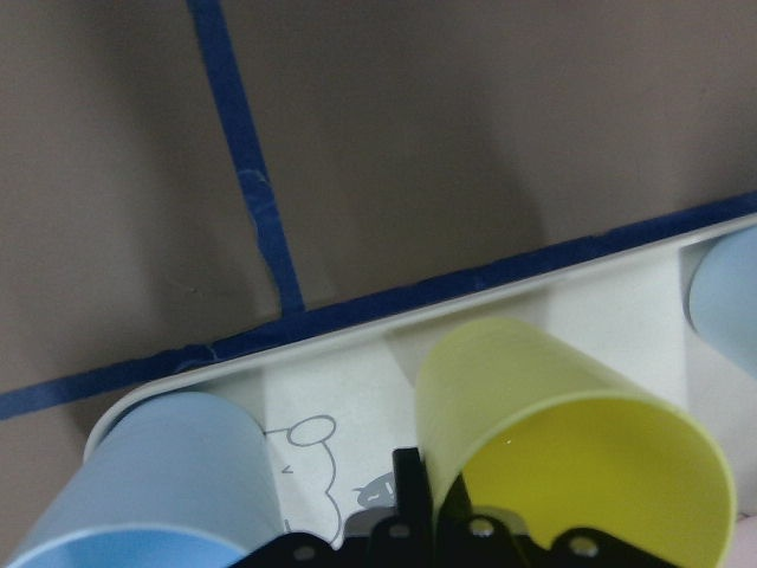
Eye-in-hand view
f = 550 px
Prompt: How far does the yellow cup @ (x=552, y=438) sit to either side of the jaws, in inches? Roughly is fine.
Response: 2 to the right

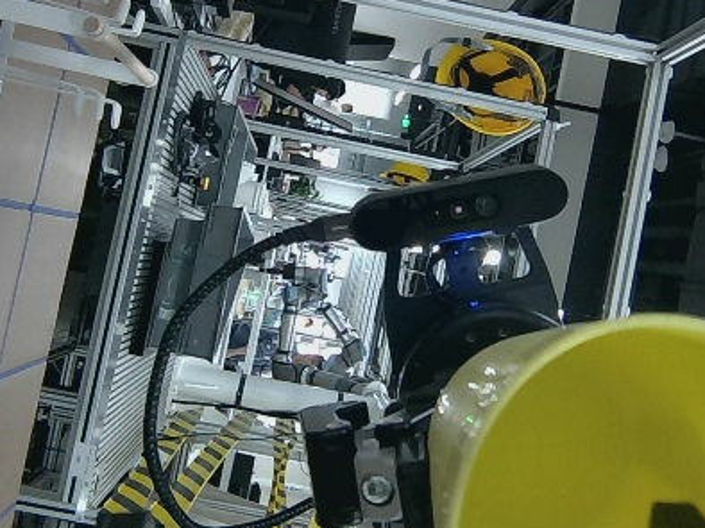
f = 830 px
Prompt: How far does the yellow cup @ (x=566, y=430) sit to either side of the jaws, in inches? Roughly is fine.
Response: 2 to the right

